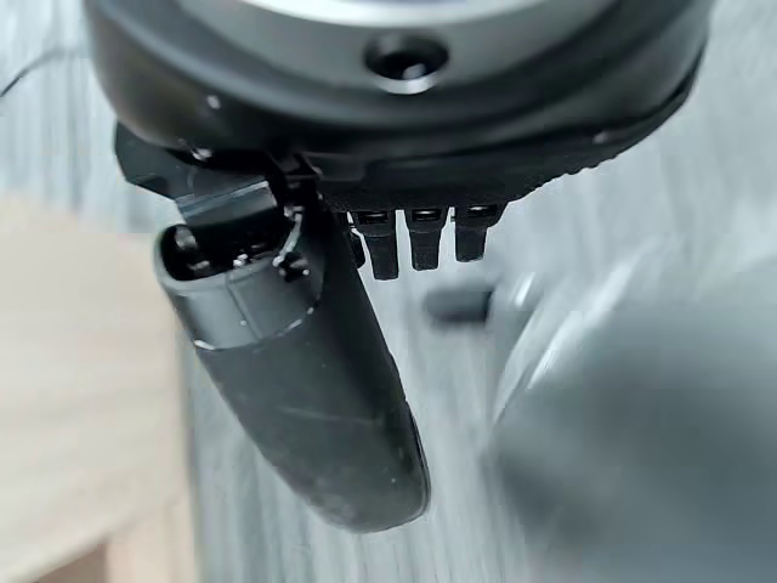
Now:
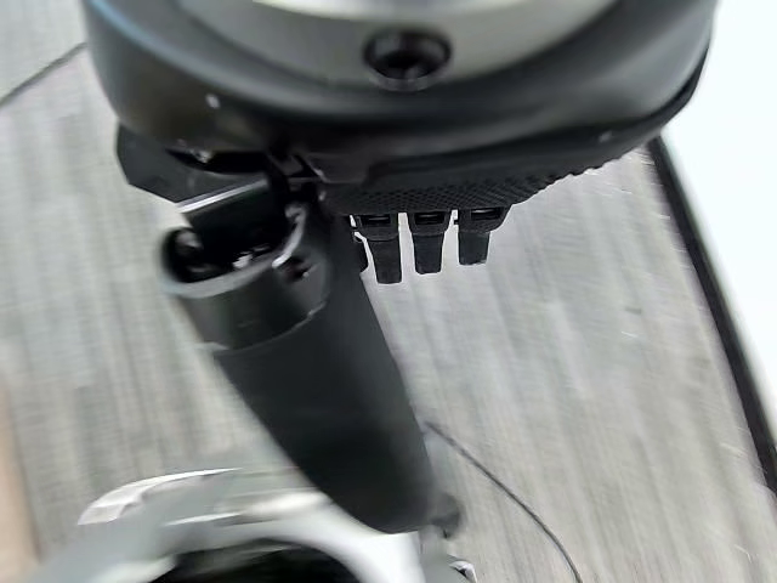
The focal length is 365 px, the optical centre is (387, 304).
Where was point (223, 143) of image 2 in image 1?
on the gripper
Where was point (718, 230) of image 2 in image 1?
out of view
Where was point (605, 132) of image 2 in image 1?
on the gripper
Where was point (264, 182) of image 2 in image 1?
on the gripper
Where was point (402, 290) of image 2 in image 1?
[549, 188]
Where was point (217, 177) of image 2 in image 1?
on the gripper
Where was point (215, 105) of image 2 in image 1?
on the gripper
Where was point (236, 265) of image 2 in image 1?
on the gripper
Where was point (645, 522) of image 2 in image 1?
out of view
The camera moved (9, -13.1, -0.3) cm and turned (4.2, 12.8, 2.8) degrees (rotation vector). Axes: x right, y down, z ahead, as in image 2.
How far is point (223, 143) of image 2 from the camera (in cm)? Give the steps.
Match in image 1: it moves with the camera, so can't triangulate
Depth by eye ≈ 5.4 cm
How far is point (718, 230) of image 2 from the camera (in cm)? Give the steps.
Match in image 1: out of view, so can't triangulate
Depth by eye ≈ 64.6 cm
